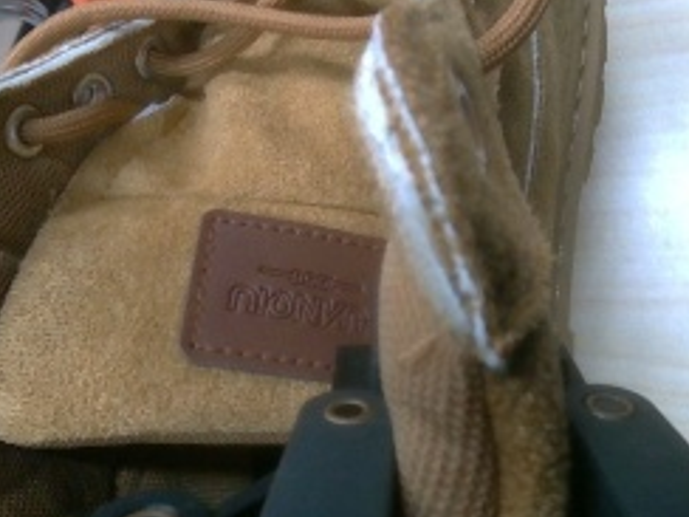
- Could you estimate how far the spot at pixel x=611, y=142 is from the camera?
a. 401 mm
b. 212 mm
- b
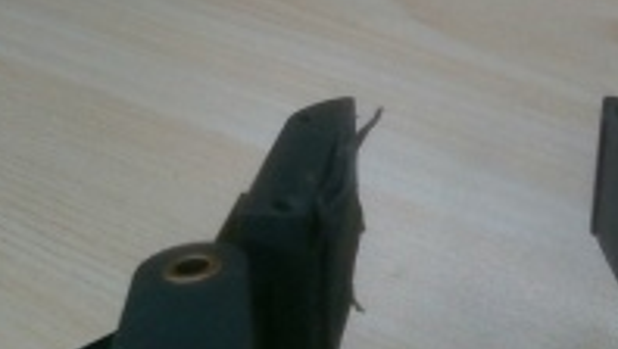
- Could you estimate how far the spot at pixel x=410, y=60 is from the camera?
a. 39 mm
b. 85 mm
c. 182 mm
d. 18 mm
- c
